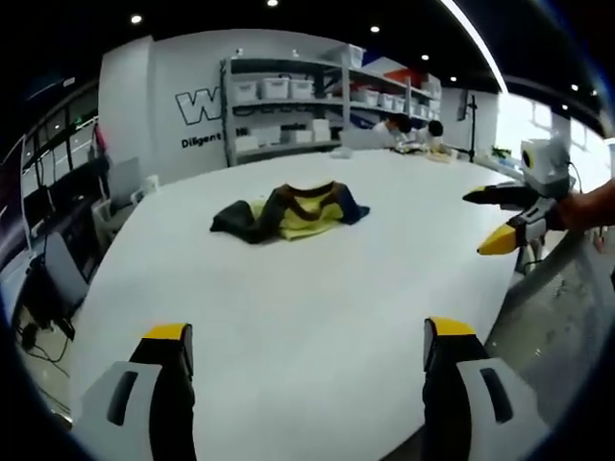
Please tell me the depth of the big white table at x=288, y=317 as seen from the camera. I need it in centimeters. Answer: About 22.1 cm.
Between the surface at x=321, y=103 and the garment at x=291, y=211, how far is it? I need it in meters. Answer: Somewhere around 2.296 m.
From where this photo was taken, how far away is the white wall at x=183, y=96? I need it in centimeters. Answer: The camera is 174.1 cm from the white wall at x=183, y=96.
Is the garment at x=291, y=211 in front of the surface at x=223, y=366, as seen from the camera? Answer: no
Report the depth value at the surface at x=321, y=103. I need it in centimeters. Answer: The surface at x=321, y=103 sits about 212.0 cm away.
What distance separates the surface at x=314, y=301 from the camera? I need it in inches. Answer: Approximately 9.5 in.
